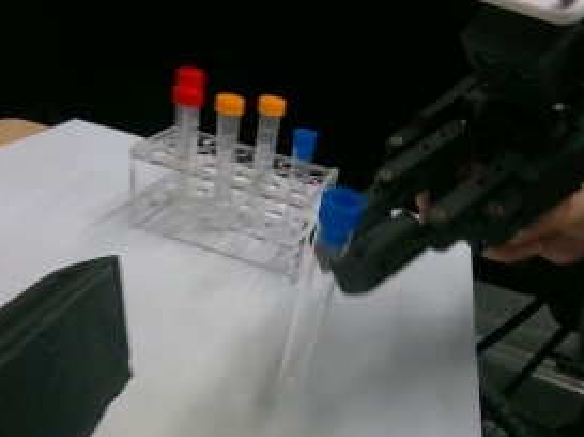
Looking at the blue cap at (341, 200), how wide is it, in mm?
It measures about 15 mm.
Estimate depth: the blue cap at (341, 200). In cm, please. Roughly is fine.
Roughly 19 cm.
